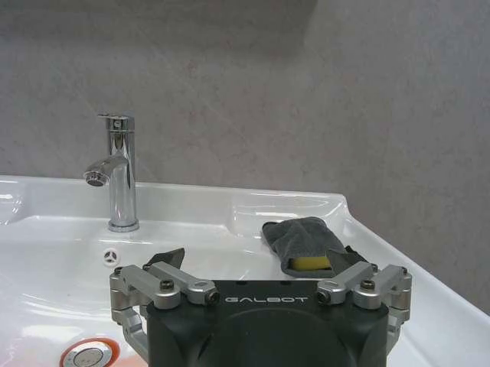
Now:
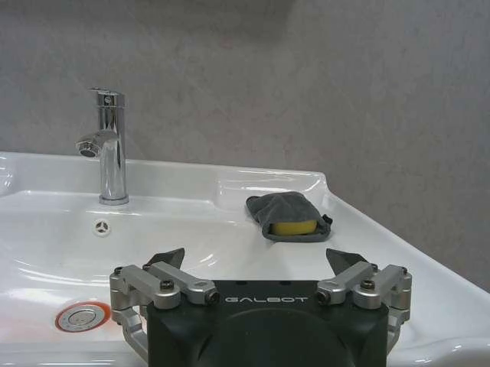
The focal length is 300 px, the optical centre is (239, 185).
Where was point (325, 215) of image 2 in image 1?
[348, 247]
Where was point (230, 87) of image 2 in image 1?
[245, 106]
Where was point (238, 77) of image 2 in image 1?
[253, 96]
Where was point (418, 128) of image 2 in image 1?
[446, 146]
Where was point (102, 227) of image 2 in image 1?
[110, 257]
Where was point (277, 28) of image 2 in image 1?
[294, 44]
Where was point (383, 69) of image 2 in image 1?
[408, 85]
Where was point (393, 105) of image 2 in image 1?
[418, 123]
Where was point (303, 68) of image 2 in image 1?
[322, 85]
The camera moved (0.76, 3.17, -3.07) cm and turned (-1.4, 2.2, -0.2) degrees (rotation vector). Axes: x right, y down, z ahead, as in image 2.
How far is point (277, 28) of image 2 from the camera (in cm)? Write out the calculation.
In image 1: (294, 44)
Lens distortion: small
Corrected for the turn = (294, 44) rotated by (1.4, -2.2, 0.2) degrees = (283, 36)
Parallax in y = 36 − 28 = 8 px, too small to triangulate
Depth by eye ≈ 56.7 cm
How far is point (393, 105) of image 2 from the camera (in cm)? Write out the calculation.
In image 1: (418, 123)
Lens distortion: small
Corrected for the turn = (418, 123) rotated by (1.4, -2.2, 0.2) degrees = (404, 117)
Parallax in y = 117 − 105 = 12 px
Pixels from centre = 117 − 185 = -68 px
Depth = (focal length × move down − pixels from centre × move ahead) ÷ parallax = (300 × 3.17 − (-68) × (-3.07)) ÷ 12 = (951 − 208.76) ÷ 12 = 742.24 ÷ 12 = 61.9 cm
